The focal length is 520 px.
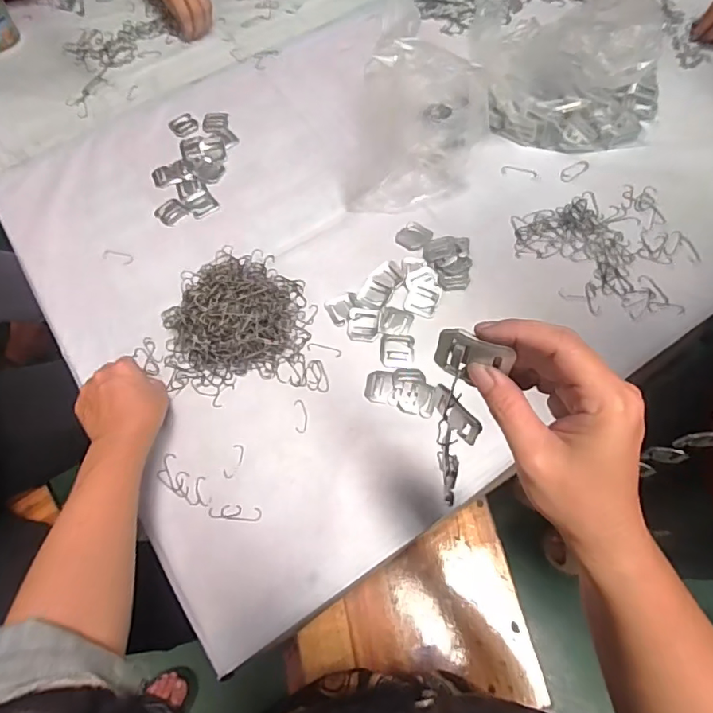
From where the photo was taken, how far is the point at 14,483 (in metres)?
0.722

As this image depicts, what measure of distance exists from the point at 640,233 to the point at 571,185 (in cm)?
11.5

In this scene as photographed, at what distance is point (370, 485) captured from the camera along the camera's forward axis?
54.7 centimetres

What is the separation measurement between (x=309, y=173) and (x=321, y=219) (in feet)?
0.303

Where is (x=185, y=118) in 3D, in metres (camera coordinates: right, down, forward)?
(-0.276, -0.383, 0.829)

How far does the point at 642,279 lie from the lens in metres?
0.655

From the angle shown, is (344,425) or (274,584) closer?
(274,584)

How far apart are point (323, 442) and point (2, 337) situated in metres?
1.216

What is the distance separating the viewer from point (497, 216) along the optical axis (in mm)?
711

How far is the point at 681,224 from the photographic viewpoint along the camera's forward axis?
0.695 meters

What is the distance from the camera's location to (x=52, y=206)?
2.490 ft

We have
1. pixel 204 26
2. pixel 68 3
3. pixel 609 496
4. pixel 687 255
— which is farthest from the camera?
pixel 204 26

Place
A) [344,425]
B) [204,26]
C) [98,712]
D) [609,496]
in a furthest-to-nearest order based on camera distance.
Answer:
[204,26]
[344,425]
[98,712]
[609,496]

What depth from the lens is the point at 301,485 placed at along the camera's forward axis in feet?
1.812

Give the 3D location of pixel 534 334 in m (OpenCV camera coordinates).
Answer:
(0.086, -0.011, 0.249)

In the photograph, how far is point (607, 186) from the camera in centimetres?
72.8

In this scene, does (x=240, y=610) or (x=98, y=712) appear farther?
(x=240, y=610)

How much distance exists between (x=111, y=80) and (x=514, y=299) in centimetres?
79.5

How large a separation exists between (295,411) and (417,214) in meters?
0.326

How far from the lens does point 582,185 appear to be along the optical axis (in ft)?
2.394

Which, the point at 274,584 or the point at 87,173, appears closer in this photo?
the point at 274,584

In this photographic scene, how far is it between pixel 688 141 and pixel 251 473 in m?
0.772

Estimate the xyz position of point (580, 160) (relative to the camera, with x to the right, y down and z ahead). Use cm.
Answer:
(32.4, -28.3, 74.6)
